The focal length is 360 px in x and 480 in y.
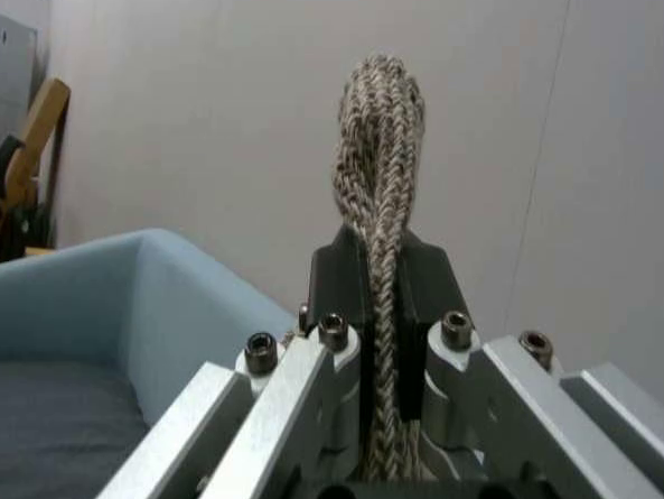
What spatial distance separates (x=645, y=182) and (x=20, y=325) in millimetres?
1388

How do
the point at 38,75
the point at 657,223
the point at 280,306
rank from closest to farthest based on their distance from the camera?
the point at 657,223 < the point at 280,306 < the point at 38,75

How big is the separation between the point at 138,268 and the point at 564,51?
123.7 centimetres

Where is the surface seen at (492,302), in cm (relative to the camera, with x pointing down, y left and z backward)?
(5.5, -22.2, -49.9)

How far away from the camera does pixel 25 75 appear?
11.197ft

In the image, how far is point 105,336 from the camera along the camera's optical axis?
1172 mm

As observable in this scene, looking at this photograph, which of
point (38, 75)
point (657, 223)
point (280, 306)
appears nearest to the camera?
point (657, 223)

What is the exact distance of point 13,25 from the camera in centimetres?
338.5

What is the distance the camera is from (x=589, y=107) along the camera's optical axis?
17.00 inches

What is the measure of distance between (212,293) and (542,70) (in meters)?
0.77

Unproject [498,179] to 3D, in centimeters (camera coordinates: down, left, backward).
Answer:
(-7.3, -23.6, -50.6)

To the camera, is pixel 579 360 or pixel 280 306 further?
pixel 280 306

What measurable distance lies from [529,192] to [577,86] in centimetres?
11.0

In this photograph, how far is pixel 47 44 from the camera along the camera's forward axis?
11.538 feet

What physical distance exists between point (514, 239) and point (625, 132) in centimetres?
14.9

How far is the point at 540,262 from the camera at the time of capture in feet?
1.50

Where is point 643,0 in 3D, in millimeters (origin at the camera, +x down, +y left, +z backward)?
(-213, -357, -404)

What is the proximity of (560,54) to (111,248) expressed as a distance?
4.118ft

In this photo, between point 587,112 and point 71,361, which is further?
point 71,361

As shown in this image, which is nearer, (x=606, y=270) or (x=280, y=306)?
(x=606, y=270)

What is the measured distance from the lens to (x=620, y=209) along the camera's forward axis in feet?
1.32

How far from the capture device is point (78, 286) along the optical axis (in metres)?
1.11

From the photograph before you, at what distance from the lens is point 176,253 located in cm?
108.3
